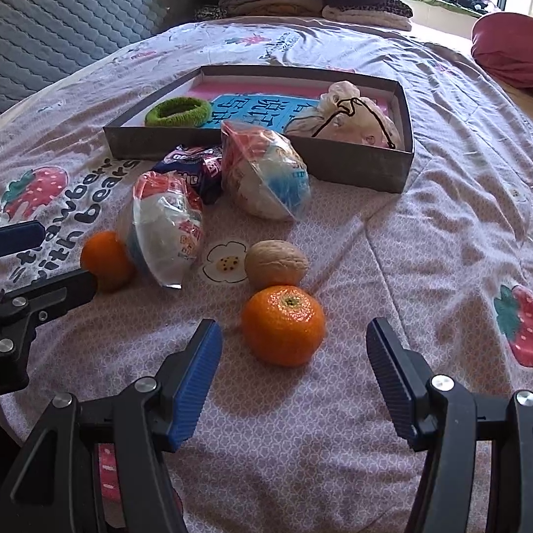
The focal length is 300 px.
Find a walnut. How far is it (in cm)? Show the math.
Location: (276, 264)
Opposite edges: (244, 267), (308, 259)
Apparent size = sqrt((308 - 244)**2 + (267 - 259)**2) = 64 px
True size ~ 3.4 cm
Depth = focal length * true size / apparent size = 300 * 3.4 / 64 = 15.9 cm
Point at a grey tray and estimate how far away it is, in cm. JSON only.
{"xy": [363, 171], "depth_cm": 22.6}
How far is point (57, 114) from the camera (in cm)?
35.4
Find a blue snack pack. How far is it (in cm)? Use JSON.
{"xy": [196, 163], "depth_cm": 19.8}
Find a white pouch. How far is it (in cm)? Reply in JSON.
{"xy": [349, 119], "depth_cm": 22.9}
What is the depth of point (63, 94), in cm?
41.6
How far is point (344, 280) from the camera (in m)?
0.175
